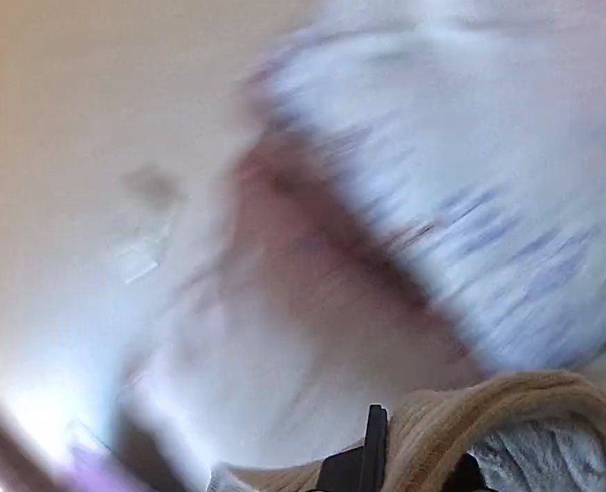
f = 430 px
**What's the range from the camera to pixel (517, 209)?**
23.9 centimeters, roughly.

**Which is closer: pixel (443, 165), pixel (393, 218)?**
It looks like pixel (443, 165) is nearer.

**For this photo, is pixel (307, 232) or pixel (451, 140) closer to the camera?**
Looks like pixel (451, 140).

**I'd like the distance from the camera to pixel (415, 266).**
Depth: 32.3 centimeters.

